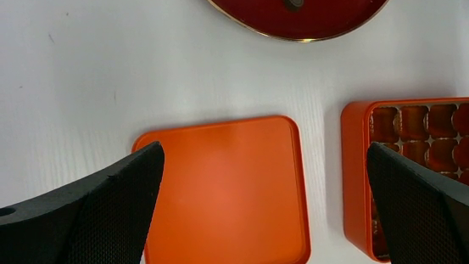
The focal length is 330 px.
The side of the image the orange gridded box at 445,135 must move toward to reach the orange lid is the left.
Sliding the orange gridded box at 445,135 over to the orange lid would move it in the image in this vertical direction: down.
